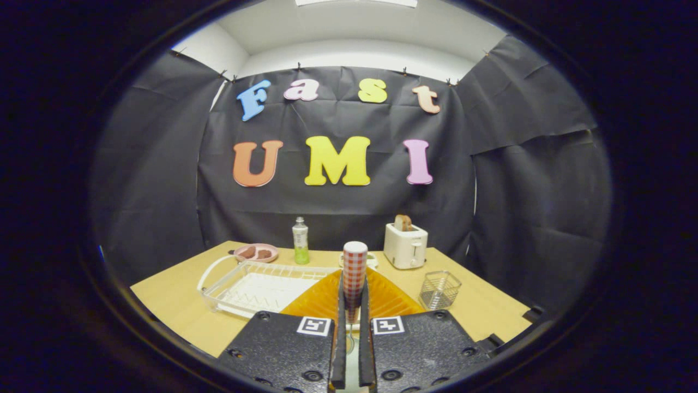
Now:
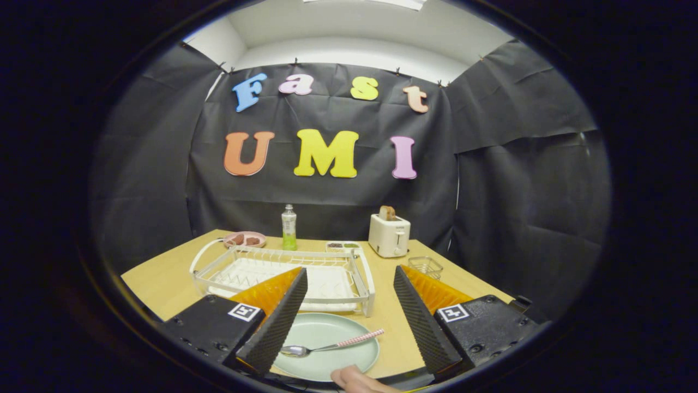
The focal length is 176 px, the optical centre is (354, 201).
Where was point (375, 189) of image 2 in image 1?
[390, 197]
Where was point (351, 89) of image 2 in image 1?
[359, 92]
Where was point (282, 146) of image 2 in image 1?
[292, 155]
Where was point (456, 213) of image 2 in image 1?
[474, 217]
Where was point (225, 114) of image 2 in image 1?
[231, 124]
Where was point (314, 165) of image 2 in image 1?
[325, 174]
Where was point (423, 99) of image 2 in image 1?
[434, 99]
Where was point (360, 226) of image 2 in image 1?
[376, 236]
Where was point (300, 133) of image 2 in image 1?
[309, 141]
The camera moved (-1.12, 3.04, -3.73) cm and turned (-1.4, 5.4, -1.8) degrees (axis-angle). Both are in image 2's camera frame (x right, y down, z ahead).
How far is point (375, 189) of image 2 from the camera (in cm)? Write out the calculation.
In image 1: (390, 197)
Lens distortion: small
Corrected for the turn = (390, 197) rotated by (1.4, -5.4, 1.8) degrees = (373, 194)
Disparity in y = 194 − 189 = 5 px, too small to triangulate
Estimated depth ≈ 97.7 cm
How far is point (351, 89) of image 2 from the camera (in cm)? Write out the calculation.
In image 1: (359, 92)
Lens distortion: too large to triangulate
Estimated depth ≈ 92.8 cm
